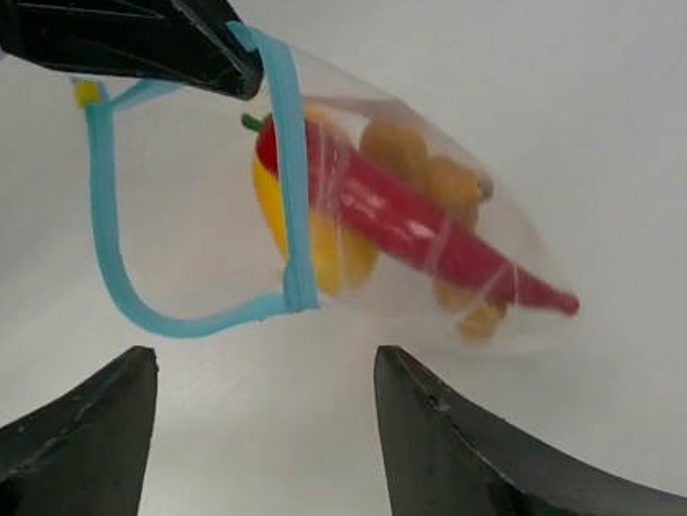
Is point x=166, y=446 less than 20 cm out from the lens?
no
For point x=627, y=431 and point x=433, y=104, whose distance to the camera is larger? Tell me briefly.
That's point x=433, y=104.
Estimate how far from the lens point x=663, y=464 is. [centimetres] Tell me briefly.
I'd say 36.6 cm.
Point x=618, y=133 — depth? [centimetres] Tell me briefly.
48.5 cm.
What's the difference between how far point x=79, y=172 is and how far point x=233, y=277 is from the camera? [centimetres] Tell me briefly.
8.7 cm behind.
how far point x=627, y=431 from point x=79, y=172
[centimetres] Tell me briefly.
Just about 47.5 cm.
